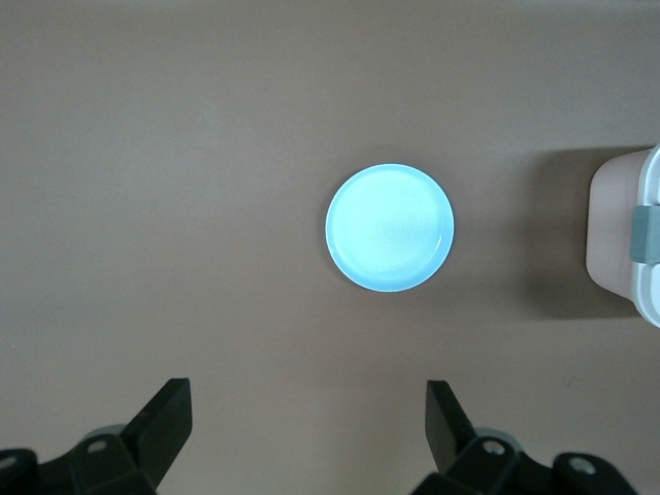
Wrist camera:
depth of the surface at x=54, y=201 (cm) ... 59.2
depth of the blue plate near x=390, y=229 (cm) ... 59.3
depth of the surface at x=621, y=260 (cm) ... 49.5
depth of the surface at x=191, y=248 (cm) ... 60.2
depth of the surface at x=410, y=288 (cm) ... 61.1
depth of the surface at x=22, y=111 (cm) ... 57.4
